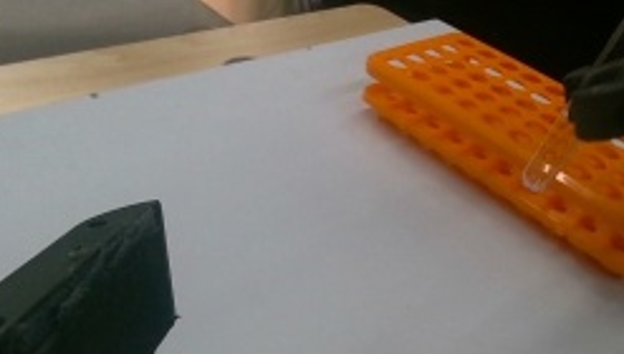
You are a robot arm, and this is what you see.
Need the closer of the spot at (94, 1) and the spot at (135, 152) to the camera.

It looks like the spot at (135, 152) is nearer.

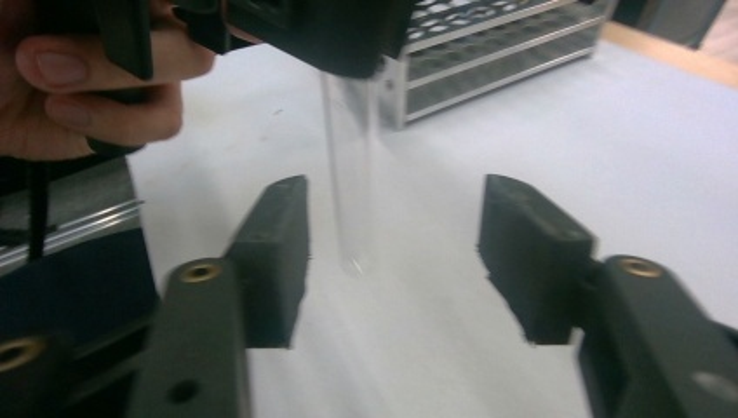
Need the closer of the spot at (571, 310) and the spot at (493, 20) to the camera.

It looks like the spot at (571, 310) is nearer.

